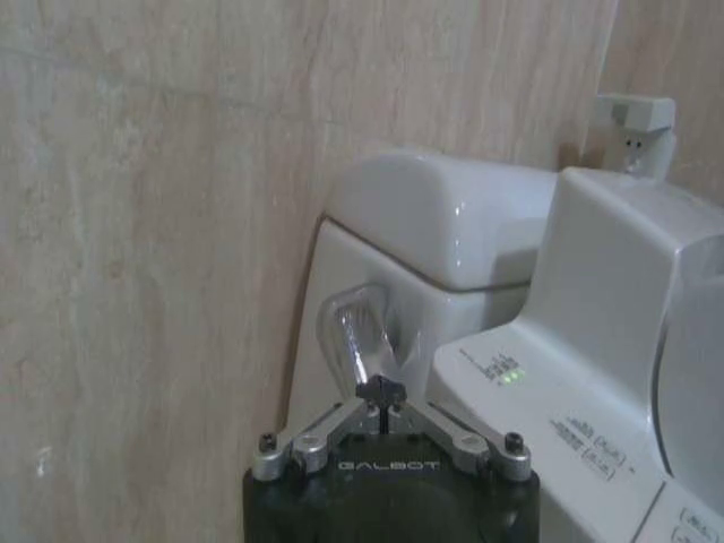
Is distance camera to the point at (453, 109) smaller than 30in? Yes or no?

yes

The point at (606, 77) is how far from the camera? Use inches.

29.0in

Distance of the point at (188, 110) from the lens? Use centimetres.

26.7cm

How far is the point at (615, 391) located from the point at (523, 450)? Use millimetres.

97mm

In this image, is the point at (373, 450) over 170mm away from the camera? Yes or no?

no

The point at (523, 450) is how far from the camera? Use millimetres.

124mm

